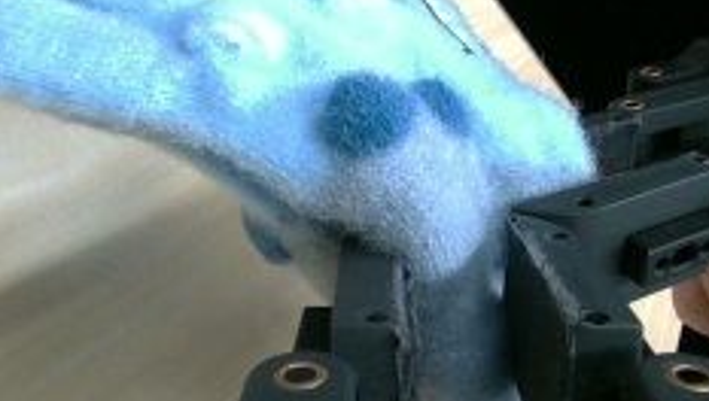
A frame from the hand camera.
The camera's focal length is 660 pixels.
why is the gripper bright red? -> it's not red, the gripper is black or very dark grey.
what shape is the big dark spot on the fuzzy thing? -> roughly round
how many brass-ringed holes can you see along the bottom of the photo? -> there are two brass-ringed holes along the bottom.
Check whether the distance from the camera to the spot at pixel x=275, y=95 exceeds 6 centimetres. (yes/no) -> yes
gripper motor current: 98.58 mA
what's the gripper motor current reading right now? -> the gripper motor current is 98.58 mA.
